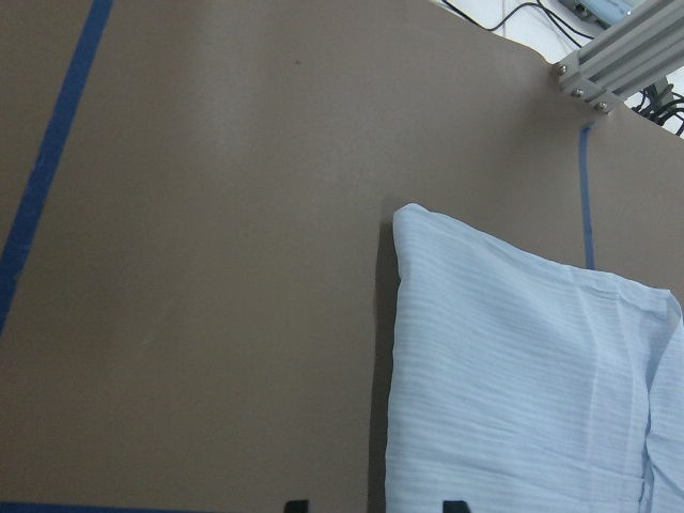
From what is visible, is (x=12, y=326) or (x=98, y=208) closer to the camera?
(x=12, y=326)

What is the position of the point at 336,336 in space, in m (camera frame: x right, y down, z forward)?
(-0.004, 0.046, 0.295)

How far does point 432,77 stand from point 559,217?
0.516ft

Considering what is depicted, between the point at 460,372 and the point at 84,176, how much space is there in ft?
0.814

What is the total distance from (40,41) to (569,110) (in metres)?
0.424

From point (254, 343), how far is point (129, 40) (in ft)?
0.623

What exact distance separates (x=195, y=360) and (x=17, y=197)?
11.7 cm

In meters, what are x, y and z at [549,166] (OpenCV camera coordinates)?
(0.180, -0.081, 0.431)

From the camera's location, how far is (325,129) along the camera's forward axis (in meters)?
0.334

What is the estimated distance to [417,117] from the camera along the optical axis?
375mm

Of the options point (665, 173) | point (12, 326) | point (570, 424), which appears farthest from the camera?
point (665, 173)

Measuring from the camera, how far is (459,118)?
0.396m

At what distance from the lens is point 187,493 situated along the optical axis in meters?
0.237

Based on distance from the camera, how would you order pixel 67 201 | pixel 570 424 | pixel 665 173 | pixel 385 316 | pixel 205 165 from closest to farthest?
1. pixel 67 201
2. pixel 205 165
3. pixel 385 316
4. pixel 570 424
5. pixel 665 173

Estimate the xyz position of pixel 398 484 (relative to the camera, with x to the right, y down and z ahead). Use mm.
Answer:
(31, 126, 278)

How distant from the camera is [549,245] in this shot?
1.321 feet

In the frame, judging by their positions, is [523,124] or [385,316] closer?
[385,316]

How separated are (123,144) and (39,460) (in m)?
0.160

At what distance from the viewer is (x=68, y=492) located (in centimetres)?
21.6

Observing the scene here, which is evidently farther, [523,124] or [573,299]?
[523,124]

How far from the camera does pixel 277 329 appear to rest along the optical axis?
0.280 meters

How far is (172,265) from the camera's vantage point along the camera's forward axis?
0.264 meters

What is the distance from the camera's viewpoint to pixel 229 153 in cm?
29.7
